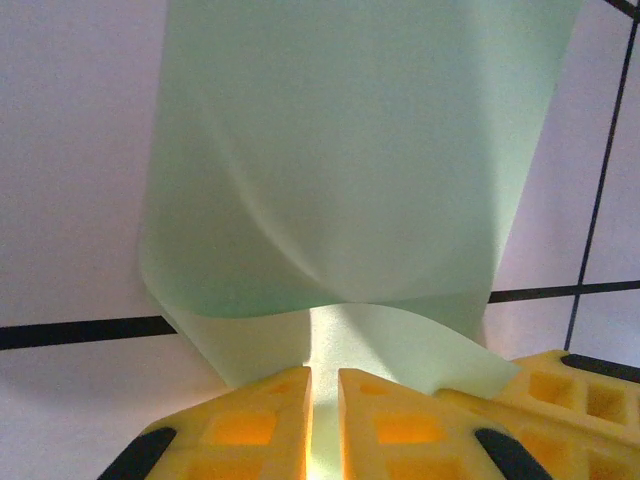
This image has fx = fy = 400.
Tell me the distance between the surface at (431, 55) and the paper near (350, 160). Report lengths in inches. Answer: 1.4 inches
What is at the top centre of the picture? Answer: A pale green sheet, likely paper
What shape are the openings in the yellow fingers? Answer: Roughly rectangular
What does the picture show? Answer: A pale green sheet, curled over at one end, lies on a white surface with black lines, with yellow gripper fingers at the bottom edge.
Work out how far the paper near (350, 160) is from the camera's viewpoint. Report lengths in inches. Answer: 3.6 inches
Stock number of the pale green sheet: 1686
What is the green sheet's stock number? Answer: The green sheet's stock number is 1686.
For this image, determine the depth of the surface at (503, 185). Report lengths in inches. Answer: 4.7 inches
